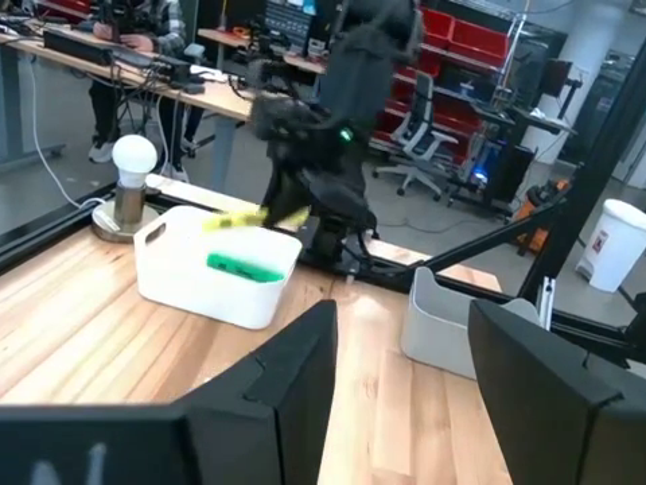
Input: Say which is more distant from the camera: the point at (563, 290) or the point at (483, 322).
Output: the point at (563, 290)
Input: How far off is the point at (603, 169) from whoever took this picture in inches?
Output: 23.9 inches
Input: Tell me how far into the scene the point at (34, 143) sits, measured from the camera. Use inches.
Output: 110.0 inches
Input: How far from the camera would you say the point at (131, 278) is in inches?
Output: 24.6 inches
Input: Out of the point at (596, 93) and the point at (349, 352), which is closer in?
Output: the point at (349, 352)
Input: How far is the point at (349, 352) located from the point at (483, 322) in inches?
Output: 20.2 inches
